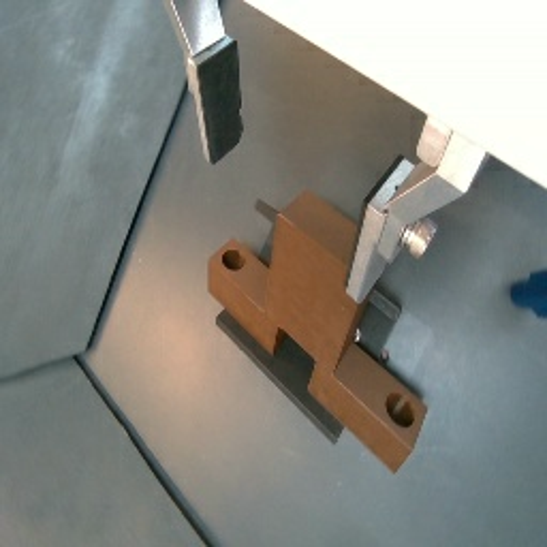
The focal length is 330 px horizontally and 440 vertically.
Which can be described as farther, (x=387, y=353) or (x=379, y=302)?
(x=387, y=353)

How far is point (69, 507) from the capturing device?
31.5 cm

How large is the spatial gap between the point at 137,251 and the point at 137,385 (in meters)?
0.110

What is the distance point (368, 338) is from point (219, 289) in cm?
12.4

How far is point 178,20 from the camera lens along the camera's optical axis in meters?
0.126

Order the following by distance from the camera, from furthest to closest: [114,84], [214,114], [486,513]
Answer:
1. [114,84]
2. [486,513]
3. [214,114]

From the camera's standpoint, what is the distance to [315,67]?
29.5 centimetres

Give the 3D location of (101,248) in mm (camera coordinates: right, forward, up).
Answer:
(-180, 359, 20)

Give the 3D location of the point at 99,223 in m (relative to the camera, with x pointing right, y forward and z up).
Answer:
(-0.179, 0.353, 0.040)

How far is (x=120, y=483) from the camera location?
1.077 ft

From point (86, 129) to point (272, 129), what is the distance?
0.186 meters

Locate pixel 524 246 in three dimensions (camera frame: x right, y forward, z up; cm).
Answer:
(17.8, 22.8, 1.4)

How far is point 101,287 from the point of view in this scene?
36.9 cm

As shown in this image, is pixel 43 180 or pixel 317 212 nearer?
pixel 317 212

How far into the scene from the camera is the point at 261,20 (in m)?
0.317

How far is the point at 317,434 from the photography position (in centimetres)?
28.0

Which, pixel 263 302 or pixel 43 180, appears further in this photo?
pixel 43 180

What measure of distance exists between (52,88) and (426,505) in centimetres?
42.1

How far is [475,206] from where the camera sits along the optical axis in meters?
0.241

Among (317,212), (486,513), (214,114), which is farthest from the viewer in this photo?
(486,513)

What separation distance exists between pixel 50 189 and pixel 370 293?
319mm

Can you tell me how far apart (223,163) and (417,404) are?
232mm

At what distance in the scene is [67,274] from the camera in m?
0.357
